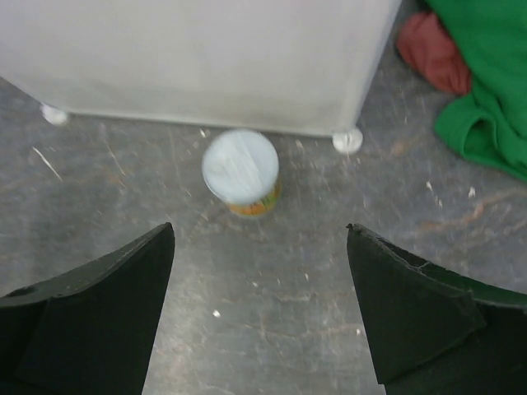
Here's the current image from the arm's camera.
In reality, the pale translucent lid seen at (240,160) is 7.7cm wide.
The range from the camera to the pale translucent lid seen at (240,160) is 31.3cm.
